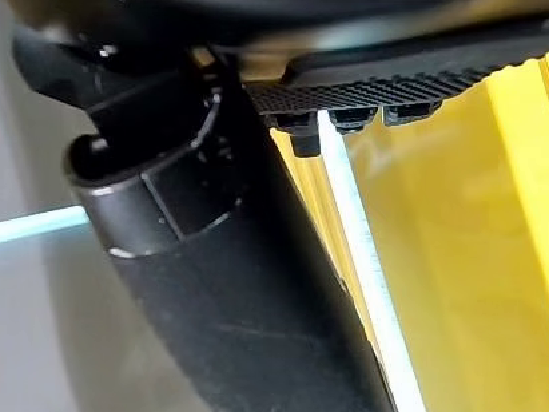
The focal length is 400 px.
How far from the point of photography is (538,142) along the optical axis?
1.626 ft

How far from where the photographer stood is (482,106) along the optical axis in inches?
21.94

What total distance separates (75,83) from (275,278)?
0.132 feet

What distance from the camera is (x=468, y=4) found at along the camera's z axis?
0.164ft

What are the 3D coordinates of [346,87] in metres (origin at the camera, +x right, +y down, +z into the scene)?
(0.014, -0.023, 0.076)

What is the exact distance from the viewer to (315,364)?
0.064m

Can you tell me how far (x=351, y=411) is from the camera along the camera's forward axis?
68 mm

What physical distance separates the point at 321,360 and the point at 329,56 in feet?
0.158

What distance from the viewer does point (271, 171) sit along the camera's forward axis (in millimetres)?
62

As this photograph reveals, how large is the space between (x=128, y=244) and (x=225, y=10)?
1.26 inches

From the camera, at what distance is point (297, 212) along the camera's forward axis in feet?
0.214

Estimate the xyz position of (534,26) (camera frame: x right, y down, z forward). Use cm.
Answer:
(3.7, -2.6, 5.5)

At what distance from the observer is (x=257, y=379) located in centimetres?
6.3

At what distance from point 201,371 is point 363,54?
0.055 metres

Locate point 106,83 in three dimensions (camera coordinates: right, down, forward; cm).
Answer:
(-2.3, -1.7, 5.9)

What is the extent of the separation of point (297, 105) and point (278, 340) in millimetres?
48

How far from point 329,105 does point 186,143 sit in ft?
0.141

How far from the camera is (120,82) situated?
5.9 centimetres
